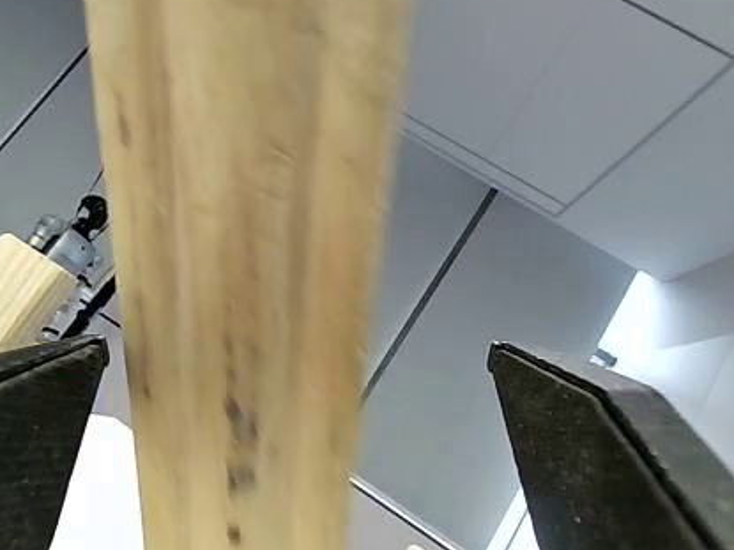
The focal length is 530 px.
the surface at column 236, row 418 depth estimate (metres) = 0.075
the surface at column 177, row 423 depth (metres) = 0.078
viewer distance to the surface at column 319, row 340 (metres) = 0.070
the surface at column 248, row 492 camera depth (metres) = 0.079
measured depth of the surface at column 619, row 427 (metres) = 0.067
the surface at column 137, row 397 range from camera (metres) = 0.082
the surface at column 174, row 324 depth (metres) = 0.073
